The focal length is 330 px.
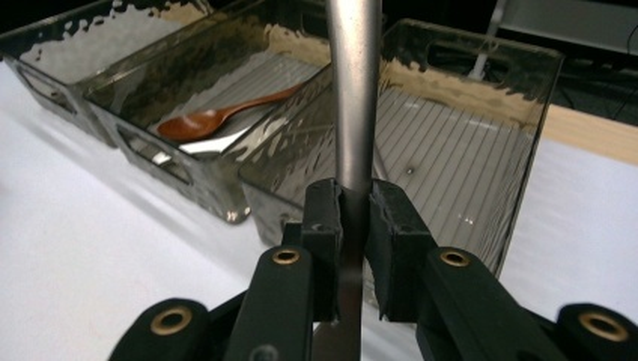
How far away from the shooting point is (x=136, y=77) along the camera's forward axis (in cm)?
31.5

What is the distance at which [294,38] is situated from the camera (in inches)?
16.89

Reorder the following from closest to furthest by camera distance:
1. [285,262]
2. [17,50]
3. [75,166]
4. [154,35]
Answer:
[285,262]
[75,166]
[17,50]
[154,35]

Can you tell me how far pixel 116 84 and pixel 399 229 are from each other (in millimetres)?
324

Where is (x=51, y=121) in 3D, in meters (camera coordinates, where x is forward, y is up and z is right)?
(0.372, 0.068, -0.306)

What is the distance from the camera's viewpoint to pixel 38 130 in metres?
0.36

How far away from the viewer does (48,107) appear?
0.37 meters

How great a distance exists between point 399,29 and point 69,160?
36.5 centimetres

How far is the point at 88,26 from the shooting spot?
1.309ft

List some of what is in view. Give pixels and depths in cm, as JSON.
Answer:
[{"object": "flat metal utensil", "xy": [354, 97], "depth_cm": 8.1}]

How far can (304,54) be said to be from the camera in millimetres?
431

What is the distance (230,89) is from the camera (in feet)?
1.30

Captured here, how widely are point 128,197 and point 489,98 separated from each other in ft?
1.20

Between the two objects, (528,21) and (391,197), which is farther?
(528,21)

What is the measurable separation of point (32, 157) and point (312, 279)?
0.40 m

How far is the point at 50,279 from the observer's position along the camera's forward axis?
24.3 cm

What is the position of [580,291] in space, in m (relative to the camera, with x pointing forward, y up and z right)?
(0.218, -0.074, 0.176)

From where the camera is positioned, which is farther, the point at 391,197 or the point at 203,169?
the point at 203,169
